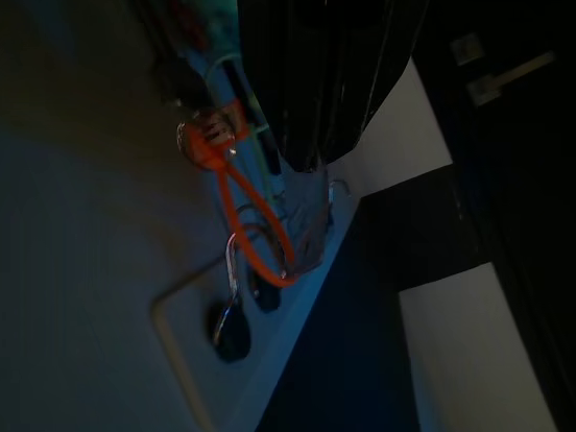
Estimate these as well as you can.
Query: State how much farther from the camera point (68, 66) is than point (75, 332). In inches, please. Leave out the unit.
Result: 0.8
Query: Measure point (154, 45) to point (91, 150), straight line. In inches, please. Leave out the unit.
Result: 2.4
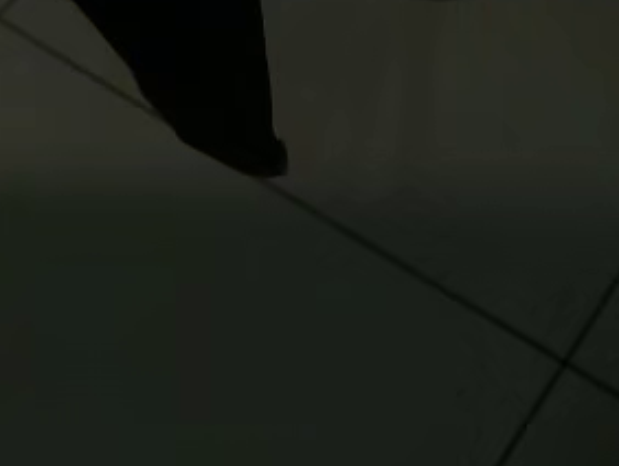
Query: Measure point (554, 429) to point (541, 416), straight line. In inches, please. Leave out the unit.
Result: 0.5
